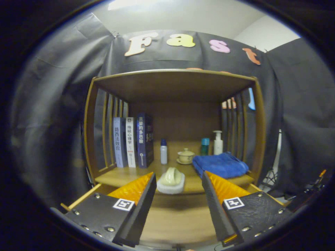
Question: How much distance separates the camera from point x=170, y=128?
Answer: 24.7 inches.

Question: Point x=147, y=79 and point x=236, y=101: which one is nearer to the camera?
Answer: Point x=147, y=79.

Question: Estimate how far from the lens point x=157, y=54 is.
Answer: 28.4 inches.

